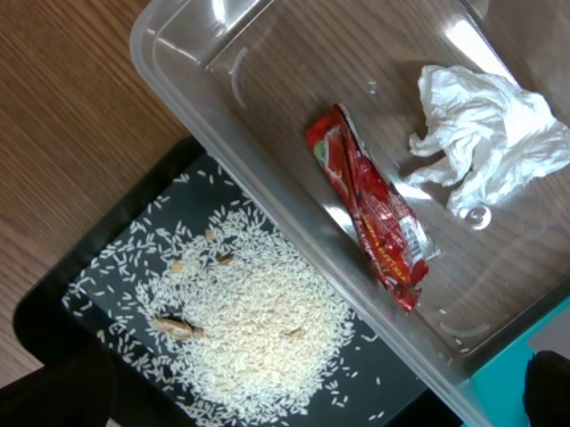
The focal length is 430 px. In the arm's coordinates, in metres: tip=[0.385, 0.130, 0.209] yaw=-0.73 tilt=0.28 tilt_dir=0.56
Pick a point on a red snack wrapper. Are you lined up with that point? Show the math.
Red snack wrapper: at (395, 243)
Going straight down, the gripper lands at: (301, 240)
Error right in the picture: about 0.064 m
Error up in the picture: about -0.017 m
Picture right, in the arm's axes = (cos(yaw), sin(yaw)) = (cos(-0.73), sin(-0.73)) = (0.745, -0.667)
Picture up, in the arm's axes = (-sin(yaw), cos(yaw)) = (0.667, 0.745)
Move = error right * picture right + error up * picture up = 0.064 * (0.745, -0.667) + (-0.017) * (0.667, 0.745) = (0.036, -0.055) m
Goal = tip + move = (0.385, 0.130) + (0.036, -0.055) = (0.421, 0.075) m
Length of the move = sqrt(0.036^2 + (-0.055)^2) = 0.066 m
Lined up (within 0.02 m)? 0.066 >= 0.02, so no
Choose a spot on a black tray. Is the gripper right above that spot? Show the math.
Black tray: at (53, 334)
Going straight down, the gripper lands at: (301, 240)
Error right in the picture: about -0.168 m
Error up in the picture: about -0.086 m
Picture right, in the arm's axes = (cos(yaw), sin(yaw)) = (cos(-0.73), sin(-0.73)) = (0.745, -0.667)
Picture up, in the arm's axes = (-sin(yaw), cos(yaw)) = (0.667, 0.745)
Move = error right * picture right + error up * picture up = -0.168 * (0.745, -0.667) + (-0.086) * (0.667, 0.745) = (-0.183, 0.048) m
Goal = tip + move = (0.385, 0.130) + (-0.183, 0.048) = (0.202, 0.178) m
Length of the move = sqrt((-0.183)^2 + 0.048^2) = 0.189 m
Lined up (within 0.02 m)? 0.189 >= 0.02, so no
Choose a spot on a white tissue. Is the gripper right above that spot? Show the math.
White tissue: at (499, 134)
Going straight down, the gripper lands at: (301, 240)
Error right in the picture: about 0.113 m
Error up in the picture: about 0.054 m
Picture right, in the arm's axes = (cos(yaw), sin(yaw)) = (cos(-0.73), sin(-0.73)) = (0.745, -0.667)
Picture up, in the arm's axes = (-sin(yaw), cos(yaw)) = (0.667, 0.745)
Move = error right * picture right + error up * picture up = 0.113 * (0.745, -0.667) + 0.054 * (0.667, 0.745) = (0.120, -0.035) m
Goal = tip + move = (0.385, 0.130) + (0.120, -0.035) = (0.505, 0.095) m
Length of the move = sqrt(0.120^2 + (-0.035)^2) = 0.125 m
Lined up (within 0.02 m)? 0.125 >= 0.02, so no
